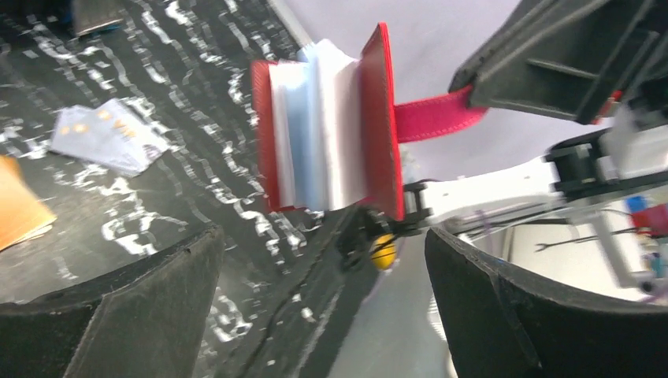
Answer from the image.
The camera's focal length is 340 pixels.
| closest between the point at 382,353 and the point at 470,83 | point at 470,83 |
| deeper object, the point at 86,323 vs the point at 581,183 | point at 581,183 |
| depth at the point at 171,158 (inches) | 17.9 |
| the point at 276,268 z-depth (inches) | 20.1 |
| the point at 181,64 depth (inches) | 20.1 |
